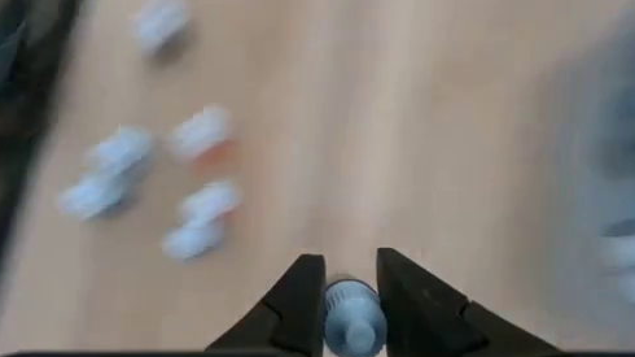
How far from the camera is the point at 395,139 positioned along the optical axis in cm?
26.6

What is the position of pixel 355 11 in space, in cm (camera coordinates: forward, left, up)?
(27.8, -2.5, 10.9)

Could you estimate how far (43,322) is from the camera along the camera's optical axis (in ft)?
0.748

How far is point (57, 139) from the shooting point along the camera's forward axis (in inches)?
9.68

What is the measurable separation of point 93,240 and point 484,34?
0.279 meters

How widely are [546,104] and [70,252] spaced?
31.0 cm

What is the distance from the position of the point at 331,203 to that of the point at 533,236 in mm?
129

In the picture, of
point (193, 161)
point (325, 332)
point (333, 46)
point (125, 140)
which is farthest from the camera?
point (333, 46)

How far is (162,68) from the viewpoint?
0.260 metres

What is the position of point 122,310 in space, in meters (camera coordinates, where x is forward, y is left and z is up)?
(0.233, 0.112, -0.076)

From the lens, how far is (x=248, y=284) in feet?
0.795

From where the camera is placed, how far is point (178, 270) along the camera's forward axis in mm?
240

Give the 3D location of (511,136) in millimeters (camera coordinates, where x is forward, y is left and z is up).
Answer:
(274, -125, 27)

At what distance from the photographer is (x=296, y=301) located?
7.4 cm

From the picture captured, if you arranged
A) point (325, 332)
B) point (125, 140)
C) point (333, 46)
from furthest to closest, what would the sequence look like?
point (333, 46)
point (125, 140)
point (325, 332)

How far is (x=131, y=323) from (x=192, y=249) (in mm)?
54

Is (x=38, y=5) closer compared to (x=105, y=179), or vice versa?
(x=105, y=179)

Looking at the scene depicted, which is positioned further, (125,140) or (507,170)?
(507,170)

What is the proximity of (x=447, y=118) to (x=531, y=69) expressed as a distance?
0.229 feet

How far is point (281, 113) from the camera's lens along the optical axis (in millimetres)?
262

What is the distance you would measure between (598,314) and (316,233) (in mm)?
181

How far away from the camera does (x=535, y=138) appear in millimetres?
275

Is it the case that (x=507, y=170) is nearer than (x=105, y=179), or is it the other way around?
(x=105, y=179)
